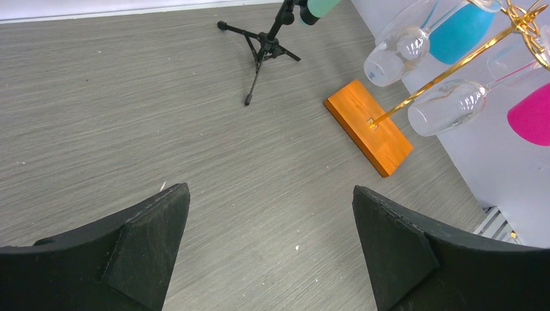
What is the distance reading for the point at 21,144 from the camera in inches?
14.77

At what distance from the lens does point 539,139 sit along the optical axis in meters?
0.412

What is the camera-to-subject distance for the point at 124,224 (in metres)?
0.089

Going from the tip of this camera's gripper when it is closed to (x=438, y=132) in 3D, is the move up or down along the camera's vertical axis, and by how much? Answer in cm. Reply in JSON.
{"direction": "up", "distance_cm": 5.4}

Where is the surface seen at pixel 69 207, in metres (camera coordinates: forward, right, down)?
(0.371, -0.275, 0.069)

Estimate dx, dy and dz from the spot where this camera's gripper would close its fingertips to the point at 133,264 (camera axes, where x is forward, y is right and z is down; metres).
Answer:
(-0.058, -0.043, 0.017)

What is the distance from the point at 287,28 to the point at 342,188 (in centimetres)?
39.7

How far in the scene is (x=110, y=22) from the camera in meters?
0.490

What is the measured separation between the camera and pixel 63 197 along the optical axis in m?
0.372

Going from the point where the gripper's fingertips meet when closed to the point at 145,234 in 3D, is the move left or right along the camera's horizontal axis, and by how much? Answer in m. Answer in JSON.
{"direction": "left", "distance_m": 0.043}

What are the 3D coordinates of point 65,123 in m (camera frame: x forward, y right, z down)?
(0.405, -0.305, -0.048)

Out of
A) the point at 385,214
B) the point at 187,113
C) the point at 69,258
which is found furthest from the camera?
the point at 187,113

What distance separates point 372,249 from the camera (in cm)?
11.9

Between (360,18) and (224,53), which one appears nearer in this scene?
(224,53)

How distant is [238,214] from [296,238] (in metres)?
0.110

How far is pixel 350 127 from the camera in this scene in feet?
1.961

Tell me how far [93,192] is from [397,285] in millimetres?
416

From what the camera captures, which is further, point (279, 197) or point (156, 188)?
point (279, 197)

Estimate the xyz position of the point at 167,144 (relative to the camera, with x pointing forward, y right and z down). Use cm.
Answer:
(45.2, -17.3, -1.9)

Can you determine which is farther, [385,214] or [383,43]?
[383,43]

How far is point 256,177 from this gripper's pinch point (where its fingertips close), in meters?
0.344

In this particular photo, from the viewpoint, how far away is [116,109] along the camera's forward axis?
1.446ft

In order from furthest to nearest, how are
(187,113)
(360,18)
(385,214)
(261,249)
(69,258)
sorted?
(360,18) → (187,113) → (261,249) → (385,214) → (69,258)

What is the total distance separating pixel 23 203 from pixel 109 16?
340mm

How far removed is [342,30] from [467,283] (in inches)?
30.89

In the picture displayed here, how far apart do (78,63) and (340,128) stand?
0.495 metres

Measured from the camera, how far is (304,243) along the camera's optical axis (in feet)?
1.580
